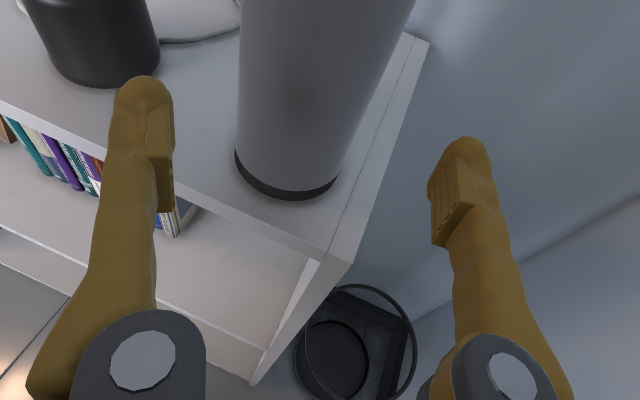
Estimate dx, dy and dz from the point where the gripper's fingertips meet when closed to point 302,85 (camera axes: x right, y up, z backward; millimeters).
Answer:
(-5, 28, -20)

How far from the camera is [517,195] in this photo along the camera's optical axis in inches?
20.86

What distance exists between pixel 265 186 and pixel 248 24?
3.90 inches

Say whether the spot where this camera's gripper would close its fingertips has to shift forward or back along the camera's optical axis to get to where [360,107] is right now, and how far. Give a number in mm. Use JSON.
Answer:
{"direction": "forward", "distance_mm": 43}

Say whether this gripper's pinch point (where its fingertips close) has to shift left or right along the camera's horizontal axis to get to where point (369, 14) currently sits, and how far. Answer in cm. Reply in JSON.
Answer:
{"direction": "right", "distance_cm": 2.1}

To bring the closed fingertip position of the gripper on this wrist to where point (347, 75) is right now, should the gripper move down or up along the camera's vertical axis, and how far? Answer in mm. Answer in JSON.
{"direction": "up", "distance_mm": 31}

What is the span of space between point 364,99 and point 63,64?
0.211 metres

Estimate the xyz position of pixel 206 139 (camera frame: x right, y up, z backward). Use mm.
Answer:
(-81, 43, -247)

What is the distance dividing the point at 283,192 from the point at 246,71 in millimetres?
80

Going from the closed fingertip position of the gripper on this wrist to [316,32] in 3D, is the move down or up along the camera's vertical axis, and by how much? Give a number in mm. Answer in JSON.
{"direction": "up", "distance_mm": 41}

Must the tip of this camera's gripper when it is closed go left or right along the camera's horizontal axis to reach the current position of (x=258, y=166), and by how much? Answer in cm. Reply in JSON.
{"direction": "left", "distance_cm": 3.5}

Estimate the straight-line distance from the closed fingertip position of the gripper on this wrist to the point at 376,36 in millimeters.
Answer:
50

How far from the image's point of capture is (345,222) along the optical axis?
236 mm

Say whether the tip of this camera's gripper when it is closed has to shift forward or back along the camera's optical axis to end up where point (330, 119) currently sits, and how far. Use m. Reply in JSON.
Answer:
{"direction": "forward", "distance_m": 0.038}

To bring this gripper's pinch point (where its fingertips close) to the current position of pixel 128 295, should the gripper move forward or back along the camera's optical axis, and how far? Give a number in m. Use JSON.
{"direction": "back", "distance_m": 0.072}

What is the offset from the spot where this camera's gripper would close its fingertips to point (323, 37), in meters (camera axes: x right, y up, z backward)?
(0.004, 0.040, 0.000)

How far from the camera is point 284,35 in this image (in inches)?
5.42

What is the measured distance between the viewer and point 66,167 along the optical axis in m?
0.551

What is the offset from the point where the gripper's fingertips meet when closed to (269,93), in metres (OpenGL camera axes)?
(-0.022, 0.027, -0.030)

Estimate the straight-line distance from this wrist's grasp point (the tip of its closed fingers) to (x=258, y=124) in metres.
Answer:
0.061
